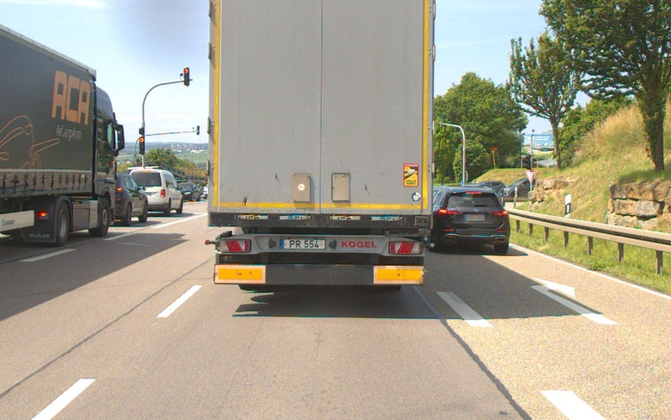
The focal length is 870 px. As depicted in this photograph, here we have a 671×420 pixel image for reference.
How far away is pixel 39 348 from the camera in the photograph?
7765 millimetres

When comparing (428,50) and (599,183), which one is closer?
(428,50)

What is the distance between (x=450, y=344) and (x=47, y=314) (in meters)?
4.62

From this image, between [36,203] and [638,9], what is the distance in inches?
618

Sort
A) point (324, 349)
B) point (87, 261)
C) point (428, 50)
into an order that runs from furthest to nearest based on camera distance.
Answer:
point (87, 261)
point (428, 50)
point (324, 349)

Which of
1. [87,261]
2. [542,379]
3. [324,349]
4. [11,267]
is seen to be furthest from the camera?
[87,261]

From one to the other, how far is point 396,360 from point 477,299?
4.40 m

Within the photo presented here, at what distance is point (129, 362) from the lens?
290 inches

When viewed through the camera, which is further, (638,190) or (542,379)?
(638,190)

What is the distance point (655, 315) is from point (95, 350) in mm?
6596

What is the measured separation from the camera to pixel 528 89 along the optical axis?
3523cm

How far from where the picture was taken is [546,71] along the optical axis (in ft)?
113

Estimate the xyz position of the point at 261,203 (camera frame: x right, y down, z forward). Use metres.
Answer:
(-0.83, -0.07, 9.73)

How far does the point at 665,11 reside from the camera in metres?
21.5

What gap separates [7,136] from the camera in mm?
15441

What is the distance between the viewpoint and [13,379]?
6.73m

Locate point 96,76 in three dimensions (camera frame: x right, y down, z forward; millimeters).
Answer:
(-5846, -3121, 21193)

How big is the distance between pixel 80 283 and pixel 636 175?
16003 mm

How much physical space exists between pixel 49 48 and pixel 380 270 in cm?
1075

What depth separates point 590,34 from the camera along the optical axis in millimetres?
21436

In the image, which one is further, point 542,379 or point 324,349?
point 324,349

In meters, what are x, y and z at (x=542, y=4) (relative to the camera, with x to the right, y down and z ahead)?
(5.40, -5.11, 22.70)

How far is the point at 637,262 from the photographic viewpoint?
17.4 m
